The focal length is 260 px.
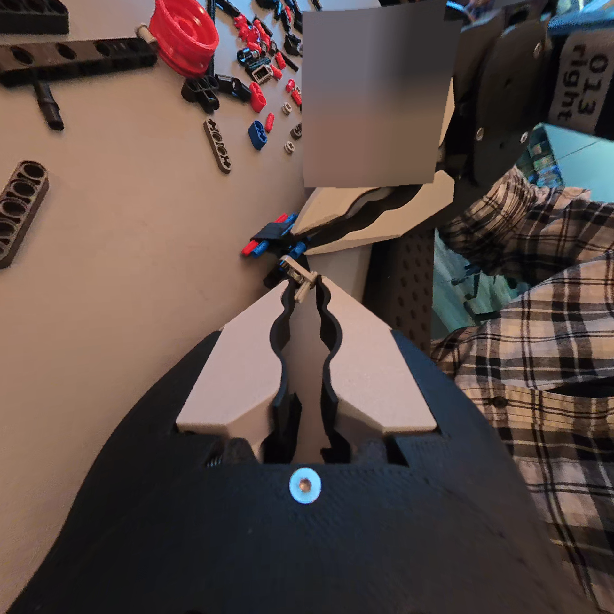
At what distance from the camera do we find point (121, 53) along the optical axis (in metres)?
0.118

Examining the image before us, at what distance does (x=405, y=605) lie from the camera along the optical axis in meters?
0.037

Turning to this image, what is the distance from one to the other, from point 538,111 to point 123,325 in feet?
0.808

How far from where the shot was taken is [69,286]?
0.316 feet

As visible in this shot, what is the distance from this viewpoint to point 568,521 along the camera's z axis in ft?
0.598

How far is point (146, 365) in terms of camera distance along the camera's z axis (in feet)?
0.354

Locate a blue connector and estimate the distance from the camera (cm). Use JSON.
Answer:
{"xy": [257, 134], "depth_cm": 16.8}

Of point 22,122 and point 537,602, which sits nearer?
point 537,602

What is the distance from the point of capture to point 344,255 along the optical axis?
219mm

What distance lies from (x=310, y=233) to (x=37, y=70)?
0.123 metres

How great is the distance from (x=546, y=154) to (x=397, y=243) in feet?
12.924

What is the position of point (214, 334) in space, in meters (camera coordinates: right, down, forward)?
(-0.033, 0.010, 0.093)

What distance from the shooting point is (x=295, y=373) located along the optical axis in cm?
15.9

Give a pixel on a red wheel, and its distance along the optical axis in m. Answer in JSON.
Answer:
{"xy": [182, 36], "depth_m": 0.129}

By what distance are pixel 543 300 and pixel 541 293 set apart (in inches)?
0.44

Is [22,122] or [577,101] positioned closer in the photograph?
[22,122]

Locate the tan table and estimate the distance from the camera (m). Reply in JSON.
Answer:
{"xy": [133, 265], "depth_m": 0.112}

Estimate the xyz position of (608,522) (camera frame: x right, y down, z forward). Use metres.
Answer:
(0.199, 0.143, 0.170)

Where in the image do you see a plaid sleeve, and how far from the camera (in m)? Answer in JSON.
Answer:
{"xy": [531, 332], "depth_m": 0.262}

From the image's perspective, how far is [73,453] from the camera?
8.8 centimetres
